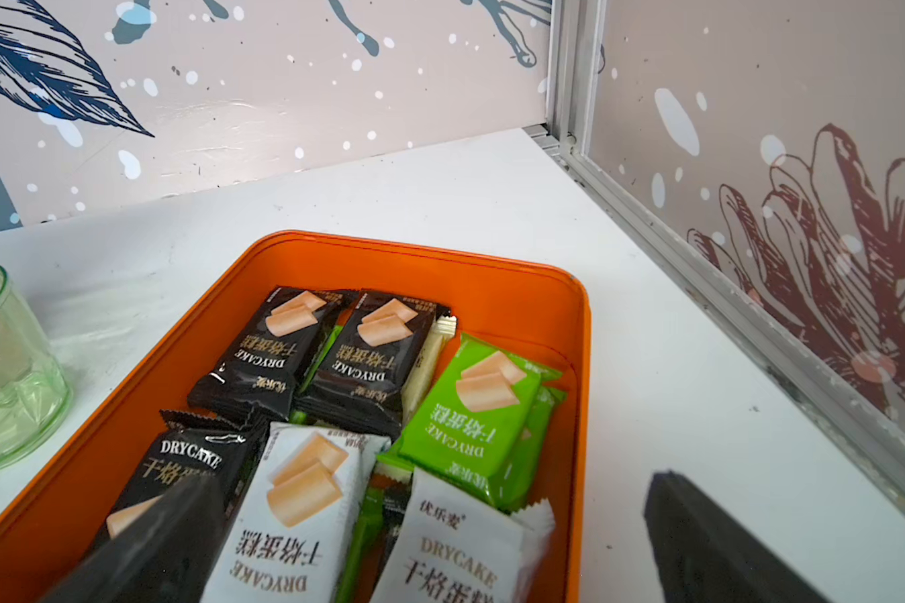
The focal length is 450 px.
### Suppose someone exchanges the positions of the black cookie packet @ (205,445) and the green packet @ (464,431); where would the black cookie packet @ (205,445) sit relative to the green packet @ (464,431) in the photo, right or left?
Right

### To move the view from the white packet @ (459,571) over to the black cookie packet @ (205,445), should the frame pan left or right?
Left

### If the photo is trimmed a little at a time from the top, which of the white packet @ (459,571) or the green packet @ (464,431) gets cut off first?
The green packet

